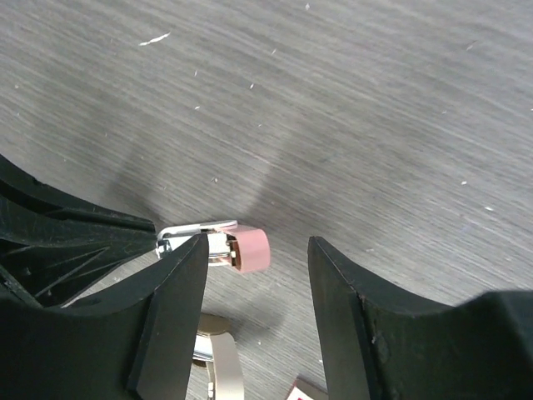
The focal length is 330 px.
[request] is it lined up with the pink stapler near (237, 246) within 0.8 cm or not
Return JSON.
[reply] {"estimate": false}
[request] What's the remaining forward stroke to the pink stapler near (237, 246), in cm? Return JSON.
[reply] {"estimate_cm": 0.8}
